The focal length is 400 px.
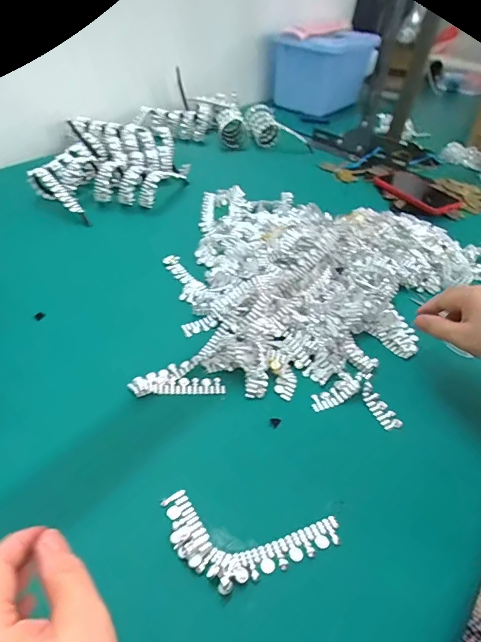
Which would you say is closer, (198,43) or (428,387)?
(428,387)

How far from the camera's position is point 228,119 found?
89.7 centimetres

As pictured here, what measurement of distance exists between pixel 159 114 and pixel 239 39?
1.240ft

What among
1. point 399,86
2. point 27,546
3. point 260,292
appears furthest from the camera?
point 399,86

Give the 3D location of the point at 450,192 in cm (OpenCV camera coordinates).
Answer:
(40.8, -24.9, 78.2)

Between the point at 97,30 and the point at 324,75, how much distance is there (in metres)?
0.911

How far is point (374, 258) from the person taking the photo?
1.742 feet

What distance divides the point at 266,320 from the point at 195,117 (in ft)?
1.964

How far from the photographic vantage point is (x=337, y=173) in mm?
813

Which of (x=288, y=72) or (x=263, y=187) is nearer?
(x=263, y=187)

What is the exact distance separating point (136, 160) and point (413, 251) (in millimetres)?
482

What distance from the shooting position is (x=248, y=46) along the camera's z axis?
1.053 m

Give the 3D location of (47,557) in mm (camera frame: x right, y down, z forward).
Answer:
(-101, 124, 211)

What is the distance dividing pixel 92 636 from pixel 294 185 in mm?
869

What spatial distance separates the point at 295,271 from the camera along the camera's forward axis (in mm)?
524

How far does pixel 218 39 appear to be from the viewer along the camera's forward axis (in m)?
1.069

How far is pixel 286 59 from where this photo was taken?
1.060 m

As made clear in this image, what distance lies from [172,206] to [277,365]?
0.437 metres

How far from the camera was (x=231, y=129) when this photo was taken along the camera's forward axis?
3.074 feet

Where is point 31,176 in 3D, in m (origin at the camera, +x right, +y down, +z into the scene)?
(-0.341, -0.236, 0.657)

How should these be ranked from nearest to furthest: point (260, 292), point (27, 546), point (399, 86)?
point (27, 546) → point (260, 292) → point (399, 86)

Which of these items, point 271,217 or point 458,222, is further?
point 458,222

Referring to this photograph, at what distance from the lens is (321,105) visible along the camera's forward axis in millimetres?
1112
